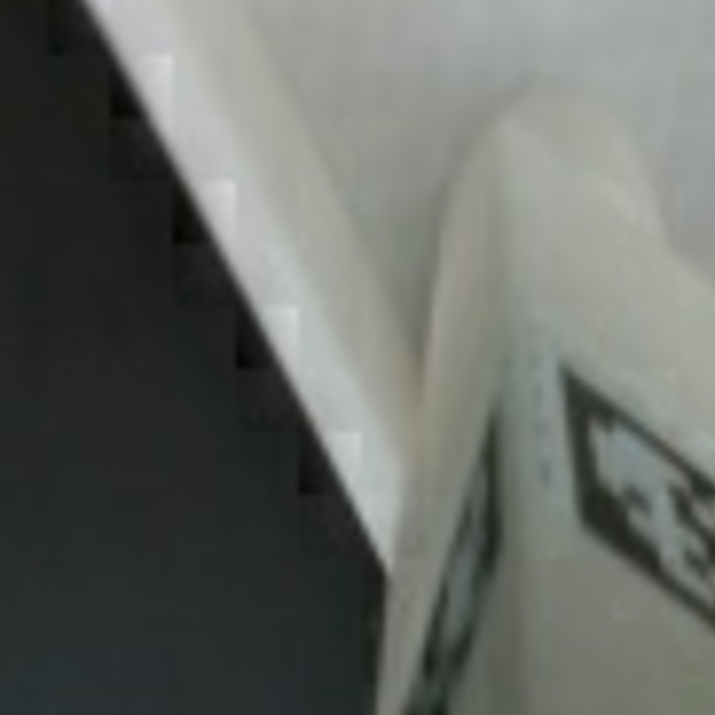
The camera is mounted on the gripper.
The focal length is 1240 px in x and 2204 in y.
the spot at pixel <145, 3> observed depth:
14.7 centimetres.
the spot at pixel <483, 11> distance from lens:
17.2 centimetres.
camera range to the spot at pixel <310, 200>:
16.7 centimetres.
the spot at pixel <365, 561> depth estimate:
19.2 centimetres.
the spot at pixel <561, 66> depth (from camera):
17.2 centimetres.
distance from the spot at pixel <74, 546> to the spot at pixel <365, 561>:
4.3 centimetres.
